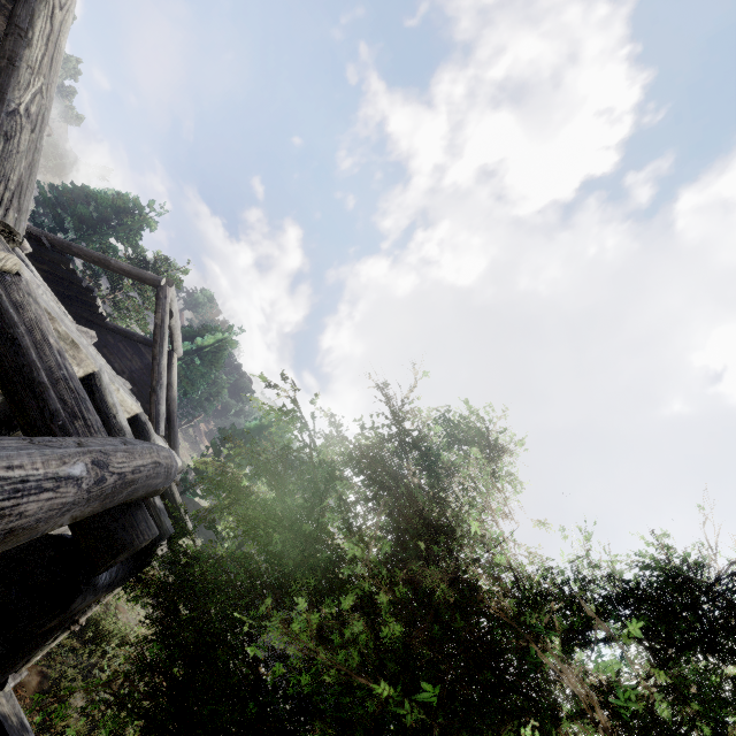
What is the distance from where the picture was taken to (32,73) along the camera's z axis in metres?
3.46

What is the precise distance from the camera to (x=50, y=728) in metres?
7.59

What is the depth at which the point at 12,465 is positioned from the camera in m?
1.25

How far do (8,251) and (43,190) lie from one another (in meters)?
29.3

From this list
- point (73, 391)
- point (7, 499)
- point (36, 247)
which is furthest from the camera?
point (36, 247)

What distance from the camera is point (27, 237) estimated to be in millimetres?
11555

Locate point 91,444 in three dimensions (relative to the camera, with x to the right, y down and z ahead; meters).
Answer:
(-1.39, 0.39, 1.85)

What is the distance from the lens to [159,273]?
22.1 meters

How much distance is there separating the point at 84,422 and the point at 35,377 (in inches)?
17.9

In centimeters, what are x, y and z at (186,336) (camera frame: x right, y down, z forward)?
(-1575, -275, 3200)

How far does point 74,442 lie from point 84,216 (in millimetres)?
31821

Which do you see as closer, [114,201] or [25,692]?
[25,692]

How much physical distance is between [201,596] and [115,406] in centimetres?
276

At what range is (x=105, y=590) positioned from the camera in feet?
11.1

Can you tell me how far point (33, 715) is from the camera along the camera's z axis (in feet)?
25.1

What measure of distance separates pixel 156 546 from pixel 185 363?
1158 inches

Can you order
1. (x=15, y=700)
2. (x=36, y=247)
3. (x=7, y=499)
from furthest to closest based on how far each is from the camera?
(x=36, y=247) > (x=15, y=700) > (x=7, y=499)

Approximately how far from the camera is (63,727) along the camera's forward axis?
7.76 meters

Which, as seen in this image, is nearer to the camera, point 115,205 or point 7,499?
point 7,499

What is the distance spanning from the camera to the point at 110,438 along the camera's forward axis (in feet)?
7.15

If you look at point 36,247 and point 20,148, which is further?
point 36,247

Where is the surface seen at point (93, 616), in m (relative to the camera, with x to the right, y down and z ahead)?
(-8.04, 7.30, 10.79)

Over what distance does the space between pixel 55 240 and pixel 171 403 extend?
6.93 metres
